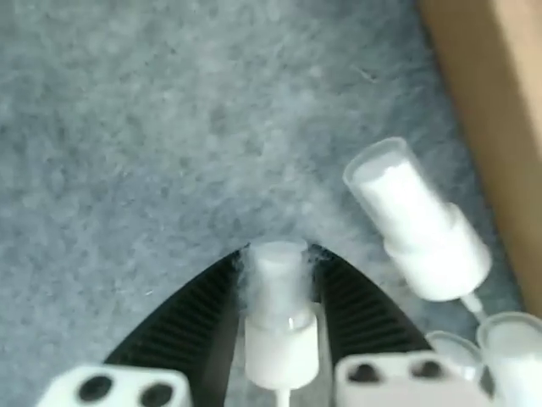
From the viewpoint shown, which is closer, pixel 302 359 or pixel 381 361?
pixel 381 361

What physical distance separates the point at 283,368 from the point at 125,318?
0.060 metres

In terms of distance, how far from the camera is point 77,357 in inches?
5.66

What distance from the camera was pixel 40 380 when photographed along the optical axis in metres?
0.148

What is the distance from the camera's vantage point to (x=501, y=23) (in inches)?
3.44

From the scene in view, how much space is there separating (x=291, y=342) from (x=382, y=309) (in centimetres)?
3.5

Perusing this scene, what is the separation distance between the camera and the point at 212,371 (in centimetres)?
8.9

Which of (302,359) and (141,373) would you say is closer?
(141,373)

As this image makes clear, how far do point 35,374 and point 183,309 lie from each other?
89mm

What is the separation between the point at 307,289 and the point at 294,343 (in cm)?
1.7

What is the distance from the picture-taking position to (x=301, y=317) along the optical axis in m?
0.121

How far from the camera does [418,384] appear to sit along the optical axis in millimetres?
73

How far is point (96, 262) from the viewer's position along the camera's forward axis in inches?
5.27

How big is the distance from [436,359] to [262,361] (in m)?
0.059

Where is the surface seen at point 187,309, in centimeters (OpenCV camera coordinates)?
(-2.3, 2.9, 10.3)

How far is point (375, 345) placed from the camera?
88 millimetres

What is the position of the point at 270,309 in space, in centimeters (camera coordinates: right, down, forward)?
(0.0, 3.4, 12.1)

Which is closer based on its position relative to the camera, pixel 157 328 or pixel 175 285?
pixel 157 328

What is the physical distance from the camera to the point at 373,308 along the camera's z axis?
0.330 feet

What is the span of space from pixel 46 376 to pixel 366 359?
0.131 meters

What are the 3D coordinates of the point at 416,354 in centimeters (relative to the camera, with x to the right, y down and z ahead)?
(3.1, 3.2, 8.2)
